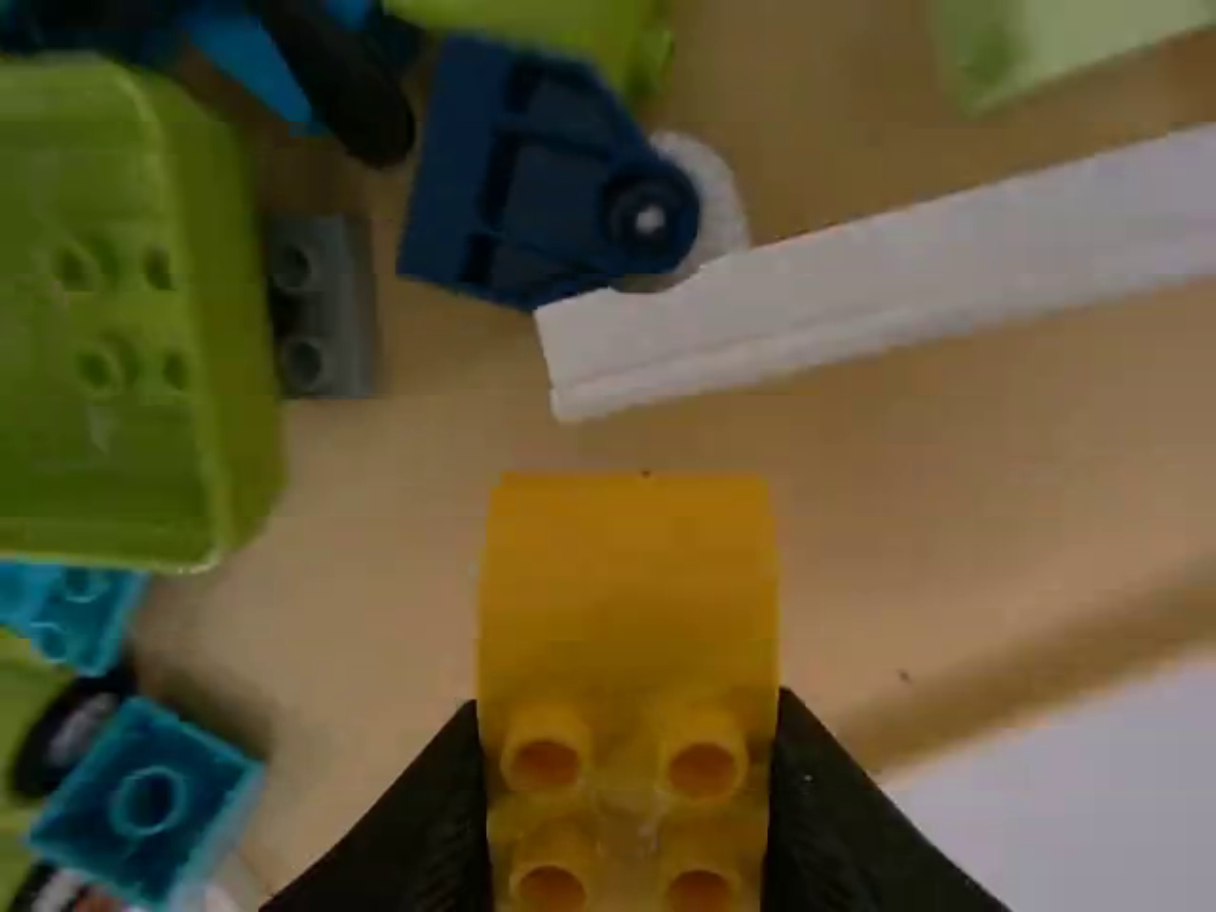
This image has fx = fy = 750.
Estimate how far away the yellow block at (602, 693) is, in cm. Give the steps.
True size ≈ 3.2 cm
Edges: (479, 693), (776, 693)
Size in pixels = 776 − 479 = 297 px
Distance from the camera = focal length × true size ÷ size in pixels = 750 × 3.2 ÷ 297 = 8.1 cm
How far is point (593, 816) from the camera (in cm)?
8.2
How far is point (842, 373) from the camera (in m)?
0.128
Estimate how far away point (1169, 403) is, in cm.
12.2
